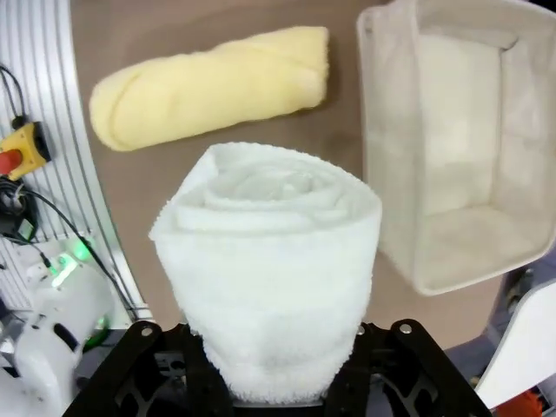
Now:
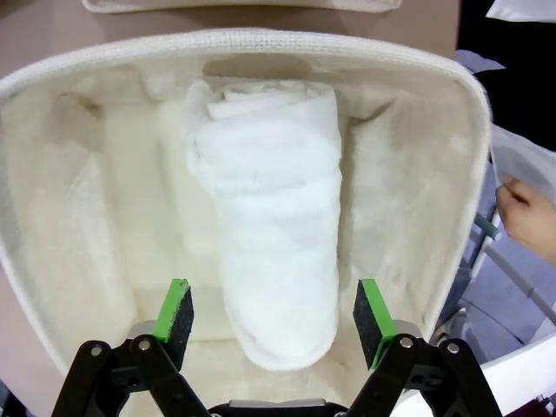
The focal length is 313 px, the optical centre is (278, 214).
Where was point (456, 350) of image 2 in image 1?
on the gripper
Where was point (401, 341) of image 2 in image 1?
on the gripper
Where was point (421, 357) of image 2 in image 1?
on the gripper
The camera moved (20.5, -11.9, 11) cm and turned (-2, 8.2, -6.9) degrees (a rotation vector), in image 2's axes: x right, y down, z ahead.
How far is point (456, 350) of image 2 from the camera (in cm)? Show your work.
In image 1: it moves with the camera, so can't triangulate
Depth by eye ≈ 8.9 cm
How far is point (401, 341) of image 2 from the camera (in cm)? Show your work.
In image 1: it moves with the camera, so can't triangulate
Depth by eye ≈ 9.9 cm
